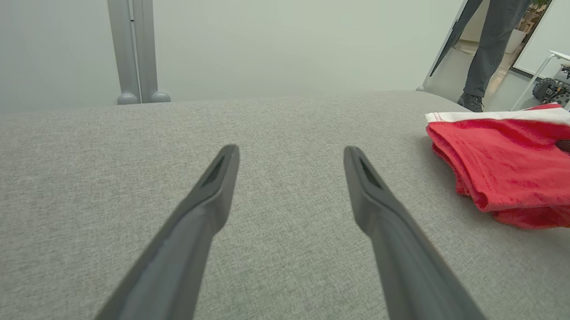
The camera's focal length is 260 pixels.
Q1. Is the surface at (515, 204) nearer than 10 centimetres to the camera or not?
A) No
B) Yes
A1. A) No

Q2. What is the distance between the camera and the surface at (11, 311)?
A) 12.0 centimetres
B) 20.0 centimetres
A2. A) 12.0 centimetres

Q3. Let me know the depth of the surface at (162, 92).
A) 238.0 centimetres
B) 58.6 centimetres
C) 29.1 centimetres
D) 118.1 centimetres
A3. B) 58.6 centimetres

